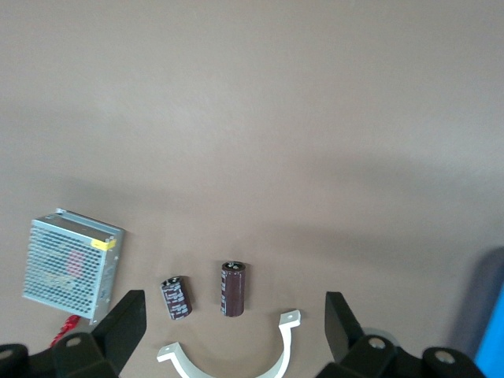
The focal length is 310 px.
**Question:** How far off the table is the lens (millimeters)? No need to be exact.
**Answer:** 366 mm

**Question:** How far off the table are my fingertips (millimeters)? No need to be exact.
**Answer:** 216 mm

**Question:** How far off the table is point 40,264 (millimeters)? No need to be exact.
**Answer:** 37 mm

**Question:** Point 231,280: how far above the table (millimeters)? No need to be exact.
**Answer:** 25 mm

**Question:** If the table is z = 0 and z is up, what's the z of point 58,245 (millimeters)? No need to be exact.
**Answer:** 37 mm

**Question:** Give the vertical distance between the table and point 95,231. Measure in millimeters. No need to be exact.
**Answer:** 22 mm

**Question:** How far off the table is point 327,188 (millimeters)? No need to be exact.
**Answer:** 0 mm

